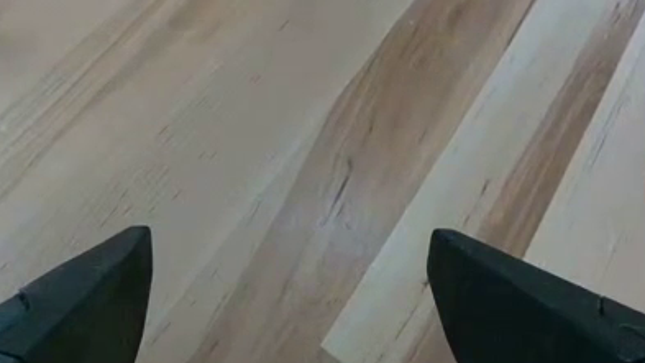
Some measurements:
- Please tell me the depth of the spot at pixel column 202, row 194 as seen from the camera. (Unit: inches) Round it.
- 7 inches
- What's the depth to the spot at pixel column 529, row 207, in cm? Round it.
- 21 centimeters
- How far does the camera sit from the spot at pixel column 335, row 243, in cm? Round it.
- 19 centimeters
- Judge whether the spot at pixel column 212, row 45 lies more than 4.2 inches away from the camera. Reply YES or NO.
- YES
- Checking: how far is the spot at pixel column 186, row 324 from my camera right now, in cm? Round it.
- 17 centimeters
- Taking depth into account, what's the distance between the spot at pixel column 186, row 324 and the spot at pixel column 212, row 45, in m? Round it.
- 0.10 meters
